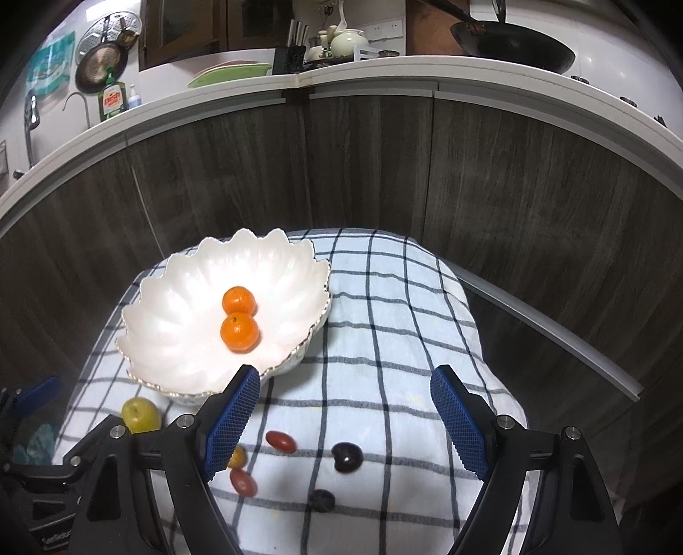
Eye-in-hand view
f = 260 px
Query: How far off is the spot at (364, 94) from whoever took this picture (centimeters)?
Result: around 41.6cm
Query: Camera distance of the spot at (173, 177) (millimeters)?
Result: around 444mm
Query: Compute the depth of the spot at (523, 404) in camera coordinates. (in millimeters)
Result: around 475mm
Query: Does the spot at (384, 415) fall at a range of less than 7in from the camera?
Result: nope
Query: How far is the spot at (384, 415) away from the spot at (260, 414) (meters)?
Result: around 0.124m
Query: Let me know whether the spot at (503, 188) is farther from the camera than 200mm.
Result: yep
